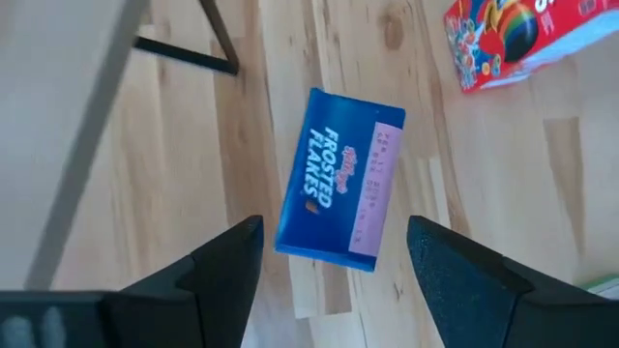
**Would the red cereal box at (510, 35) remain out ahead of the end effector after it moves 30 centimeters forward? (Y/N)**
N

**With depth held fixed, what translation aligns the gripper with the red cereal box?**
Shift it 11.6 centimeters right and 7.3 centimeters up.

